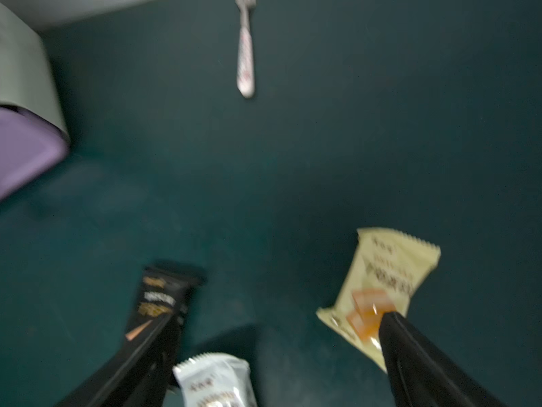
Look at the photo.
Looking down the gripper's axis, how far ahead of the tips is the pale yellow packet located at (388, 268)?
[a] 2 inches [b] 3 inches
[b] 3 inches
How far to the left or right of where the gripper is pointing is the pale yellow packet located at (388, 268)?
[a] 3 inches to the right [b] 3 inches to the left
[a] 3 inches to the right
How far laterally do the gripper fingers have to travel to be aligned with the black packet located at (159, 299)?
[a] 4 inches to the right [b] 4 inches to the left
[b] 4 inches to the left
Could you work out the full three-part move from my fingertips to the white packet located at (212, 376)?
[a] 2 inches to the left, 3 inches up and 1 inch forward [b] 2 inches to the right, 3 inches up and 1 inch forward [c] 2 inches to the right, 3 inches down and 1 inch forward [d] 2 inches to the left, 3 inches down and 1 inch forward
[d] 2 inches to the left, 3 inches down and 1 inch forward
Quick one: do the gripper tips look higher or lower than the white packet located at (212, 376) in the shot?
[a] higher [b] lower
[a] higher
